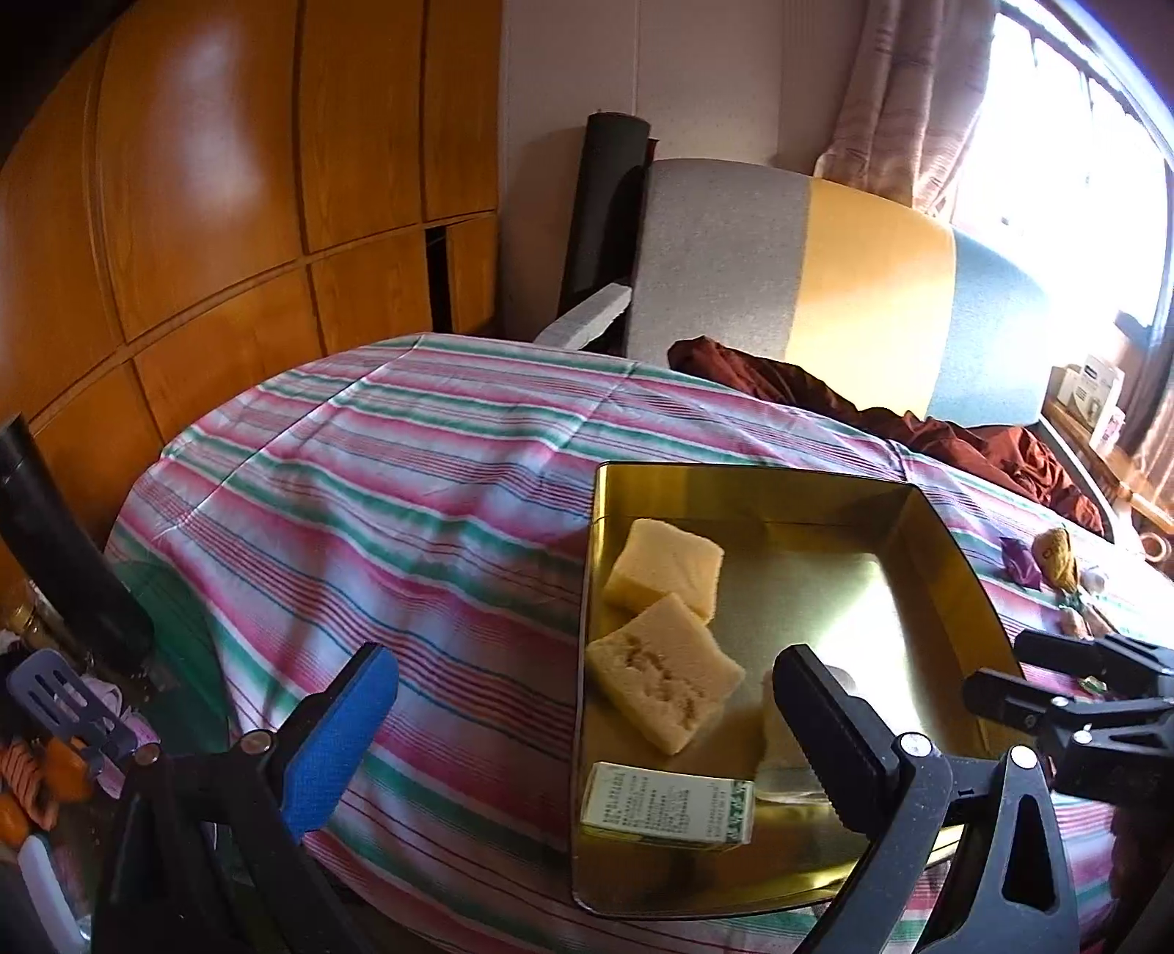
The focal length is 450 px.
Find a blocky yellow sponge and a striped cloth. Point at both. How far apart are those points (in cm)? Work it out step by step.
Blocky yellow sponge: at (662, 561), depth ≈ 26.6 cm
Striped cloth: at (401, 492), depth ≈ 36.6 cm
Difference across the image ≈ 20.9 cm
Depth difference = 36.6 - 26.6 = 10.0 cm
Distance = sqrt(difference across the image^2 + depth difference^2) = sqrt(20.9^2 + 10.0^2) = 23.2 cm
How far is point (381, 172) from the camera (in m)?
0.679
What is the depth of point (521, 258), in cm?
123.6
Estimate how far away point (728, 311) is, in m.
0.901
